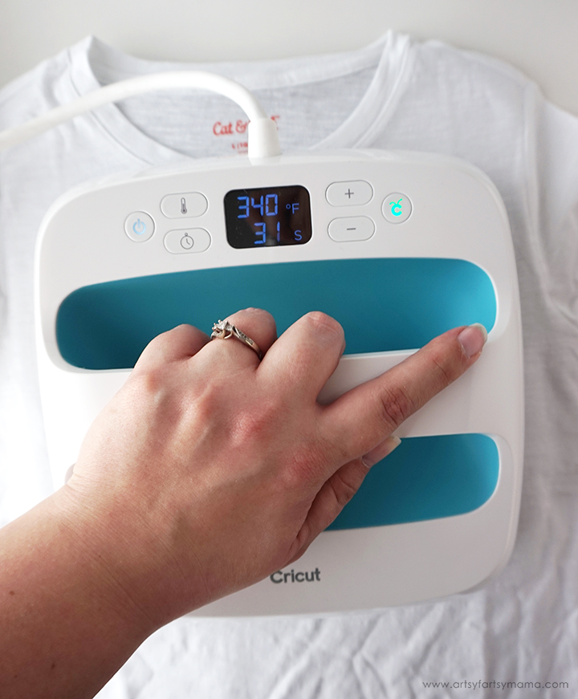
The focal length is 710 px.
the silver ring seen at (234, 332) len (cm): 2.1
